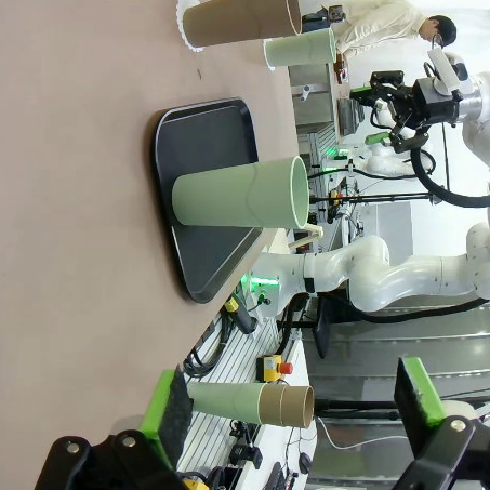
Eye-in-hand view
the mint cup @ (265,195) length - 17.1 cm.
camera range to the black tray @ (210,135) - 59.1 cm.
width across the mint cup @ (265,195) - 7.0 cm.
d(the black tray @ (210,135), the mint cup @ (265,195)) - 23.1 cm.
